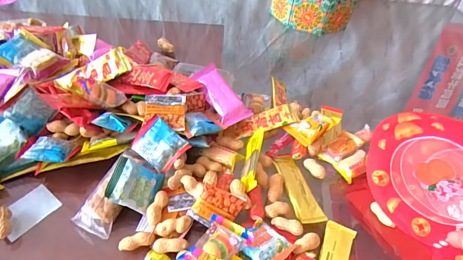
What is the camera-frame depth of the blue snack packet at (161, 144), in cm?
38.5
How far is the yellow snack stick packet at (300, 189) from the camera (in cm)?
40.8
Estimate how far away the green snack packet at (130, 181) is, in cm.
36.1
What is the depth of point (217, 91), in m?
0.449
